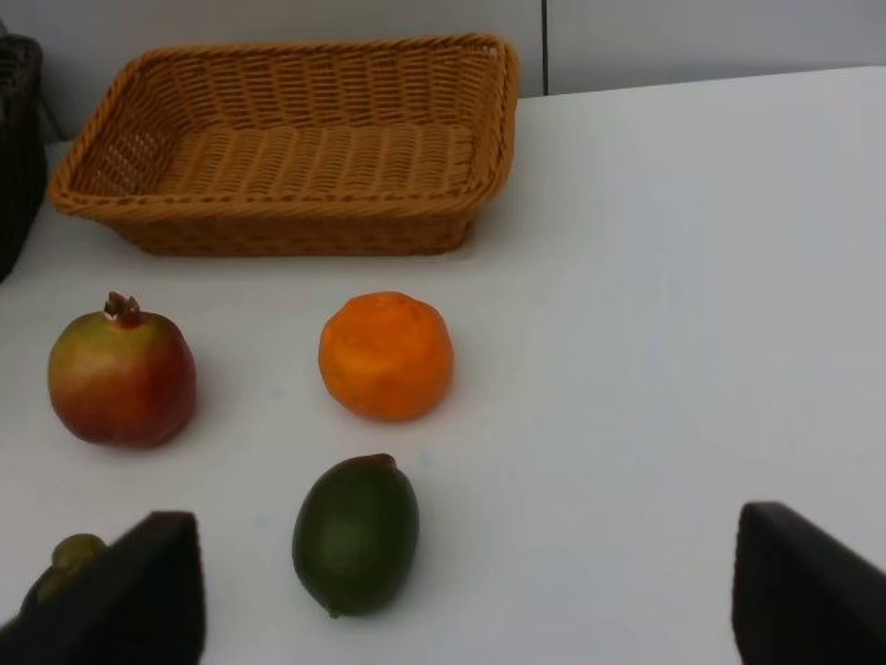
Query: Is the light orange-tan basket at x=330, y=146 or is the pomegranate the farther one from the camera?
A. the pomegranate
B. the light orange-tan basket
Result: B. the light orange-tan basket
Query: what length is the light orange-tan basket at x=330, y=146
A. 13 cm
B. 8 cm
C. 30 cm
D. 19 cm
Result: C. 30 cm
